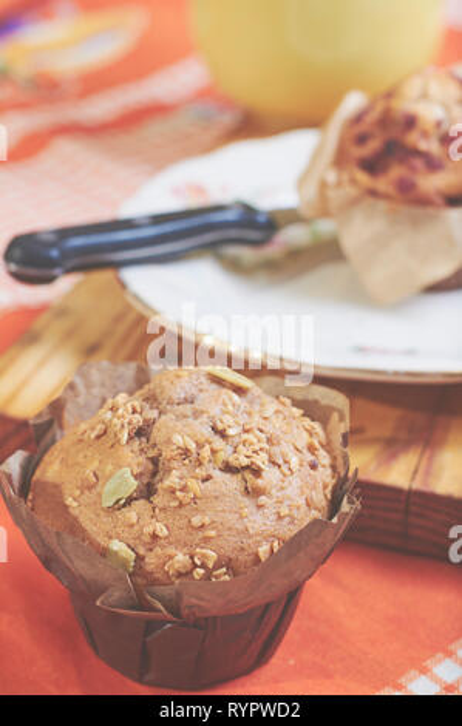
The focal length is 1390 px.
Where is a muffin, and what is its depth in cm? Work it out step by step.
Location: (186, 478)
Endpoints: (28, 496), (331, 462)
Size in pixels = √((331 - 28)² + (496 - 462)²) = 305 px
Actual size ≈ 7.4 cm
Distance from the camera = focal length × actual size / size in pixels = 1390 × 7.4 / 305 = 33.7 cm
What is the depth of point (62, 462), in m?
0.348
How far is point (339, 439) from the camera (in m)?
0.359
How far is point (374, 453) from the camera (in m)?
0.398
